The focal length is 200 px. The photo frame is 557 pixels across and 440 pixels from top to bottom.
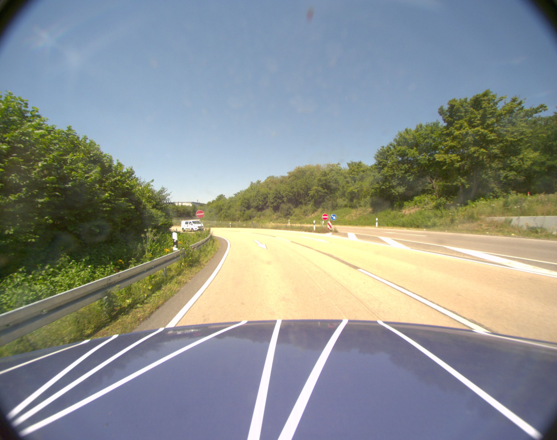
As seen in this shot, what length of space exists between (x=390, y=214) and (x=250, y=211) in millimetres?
49815

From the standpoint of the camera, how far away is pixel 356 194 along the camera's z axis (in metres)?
40.1

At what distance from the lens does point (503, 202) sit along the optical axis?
14.7 m

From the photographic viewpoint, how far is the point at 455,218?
676 inches

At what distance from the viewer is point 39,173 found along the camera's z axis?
489 cm

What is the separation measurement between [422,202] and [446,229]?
11.7 m

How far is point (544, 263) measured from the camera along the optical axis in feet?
19.0

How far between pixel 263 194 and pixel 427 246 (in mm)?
61593

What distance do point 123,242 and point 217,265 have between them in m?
5.65

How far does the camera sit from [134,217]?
990 centimetres

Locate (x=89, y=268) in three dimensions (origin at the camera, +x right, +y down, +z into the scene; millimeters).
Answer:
(-6176, 1505, 6351)

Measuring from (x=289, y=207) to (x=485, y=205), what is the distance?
40892 mm

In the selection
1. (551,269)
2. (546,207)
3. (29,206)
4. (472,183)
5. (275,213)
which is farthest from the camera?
(275,213)

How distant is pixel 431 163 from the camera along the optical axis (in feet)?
97.2

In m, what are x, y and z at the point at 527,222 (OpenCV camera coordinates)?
(14.78, 0.03, 11.66)

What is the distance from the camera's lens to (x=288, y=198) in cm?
6070

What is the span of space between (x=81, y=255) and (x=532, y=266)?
13.6m

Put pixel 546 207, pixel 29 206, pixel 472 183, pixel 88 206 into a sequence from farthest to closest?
1. pixel 472 183
2. pixel 546 207
3. pixel 88 206
4. pixel 29 206

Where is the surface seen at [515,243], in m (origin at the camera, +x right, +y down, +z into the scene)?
(11.27, 1.01, 9.33)

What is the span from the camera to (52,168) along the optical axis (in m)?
5.50

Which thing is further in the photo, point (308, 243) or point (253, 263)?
point (308, 243)

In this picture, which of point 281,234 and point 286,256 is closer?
point 286,256

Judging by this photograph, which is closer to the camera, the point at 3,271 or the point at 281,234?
the point at 3,271
